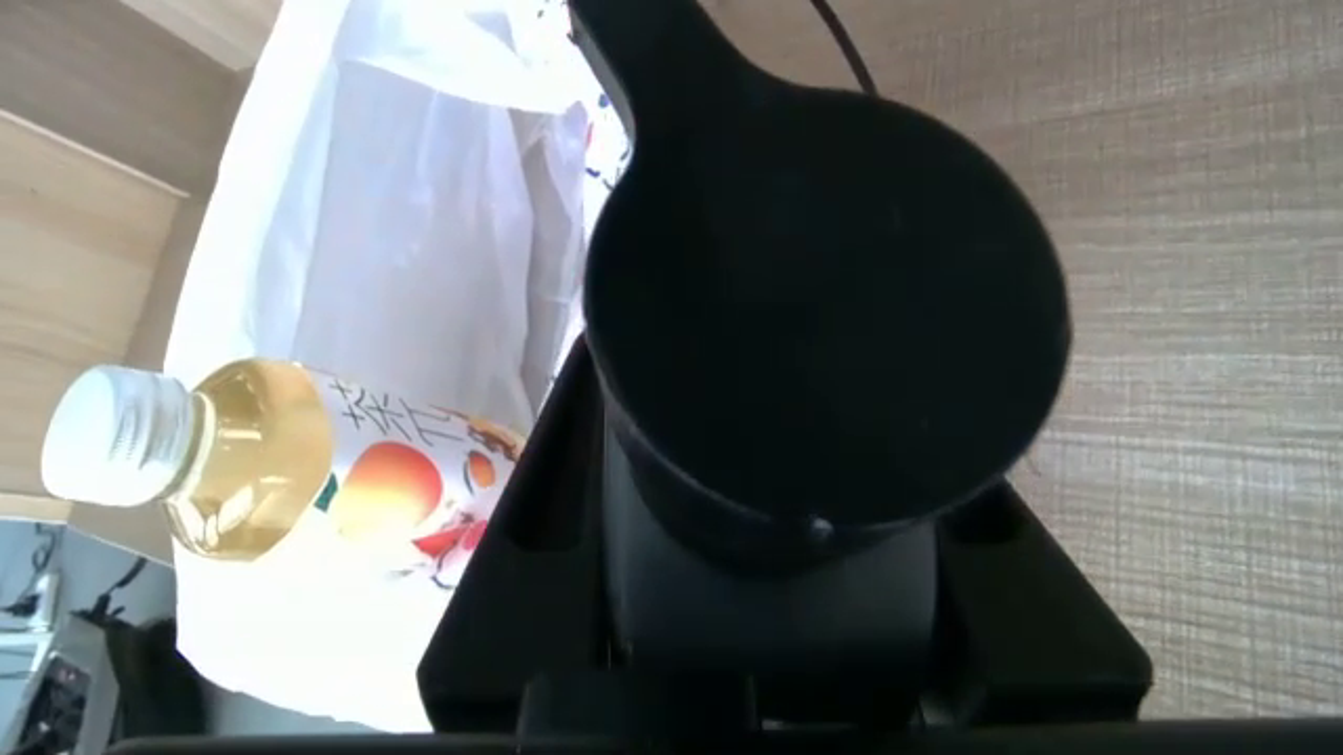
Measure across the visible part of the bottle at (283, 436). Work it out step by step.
Physical span ≈ 6.6 cm
Opposite edges: (247, 560), (304, 369)
Span in pixels = √((304 − 247)² + (560 − 369)²) = 199 px
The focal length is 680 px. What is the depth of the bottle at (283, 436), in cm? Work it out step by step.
Distance = focal length × physical span ÷ span in pixels = 680 × 6.6 ÷ 199 = 22.6 cm
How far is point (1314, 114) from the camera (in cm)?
20.6
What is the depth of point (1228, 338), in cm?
19.8
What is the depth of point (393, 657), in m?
0.252
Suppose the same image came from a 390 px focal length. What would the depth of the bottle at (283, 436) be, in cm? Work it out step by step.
Distance = focal length × physical span ÷ span in pixels = 390 × 6.6 ÷ 199 = 12.9 cm
